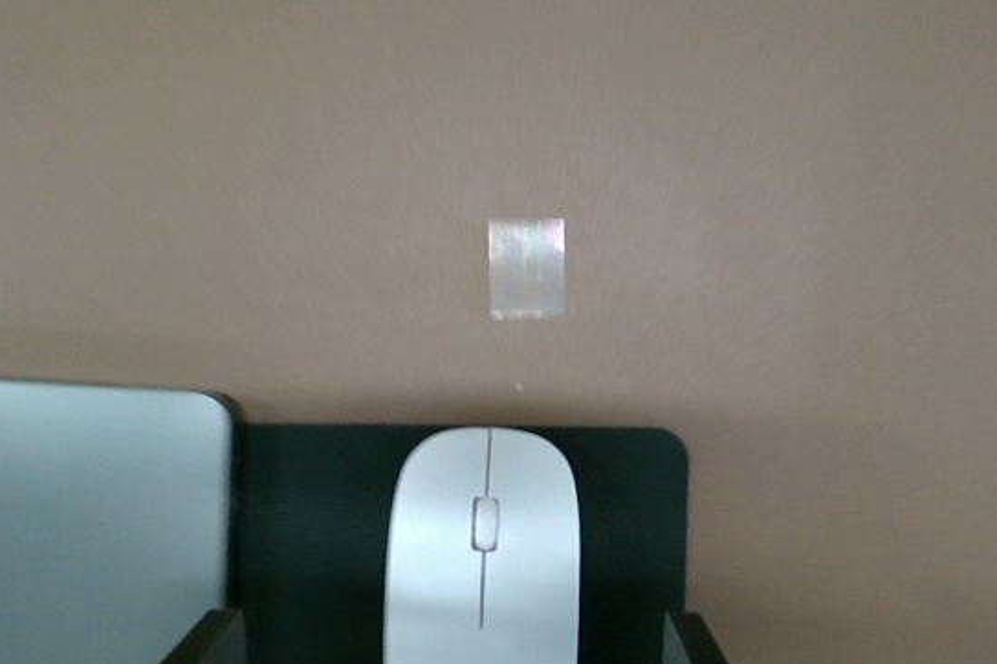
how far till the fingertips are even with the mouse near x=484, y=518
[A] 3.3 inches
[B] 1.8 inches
[B] 1.8 inches

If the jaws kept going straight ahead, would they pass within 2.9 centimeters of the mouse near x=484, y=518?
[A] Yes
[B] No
[A] Yes

